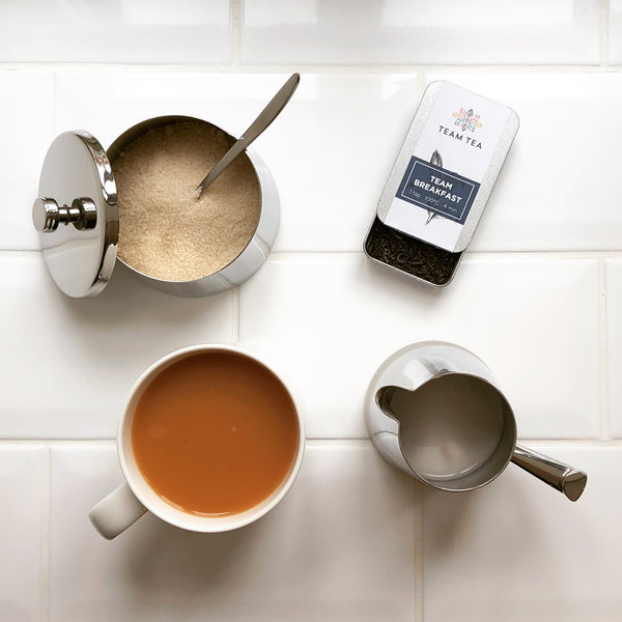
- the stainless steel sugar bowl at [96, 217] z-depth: 47.2 cm.
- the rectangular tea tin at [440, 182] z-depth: 52.5 cm.
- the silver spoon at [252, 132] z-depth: 48.4 cm.
